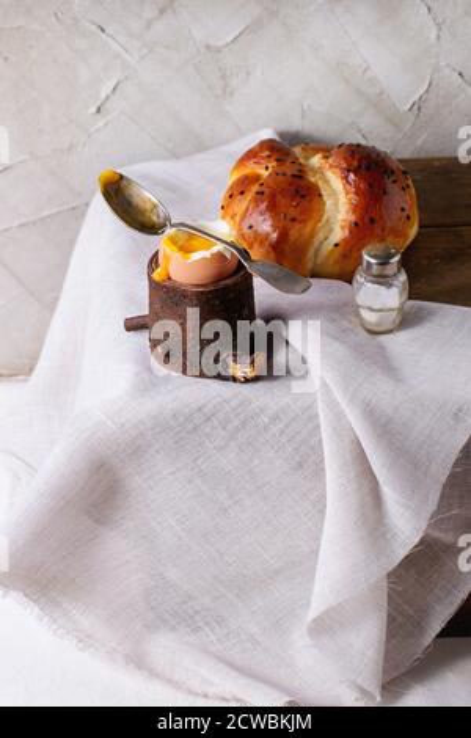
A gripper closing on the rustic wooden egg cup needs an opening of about 7 cm.
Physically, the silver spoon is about 15 cm in length.
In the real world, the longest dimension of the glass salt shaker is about 5 cm.
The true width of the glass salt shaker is 3 cm.
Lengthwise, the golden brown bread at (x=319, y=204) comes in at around 13 cm.
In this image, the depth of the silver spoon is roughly 104 cm.
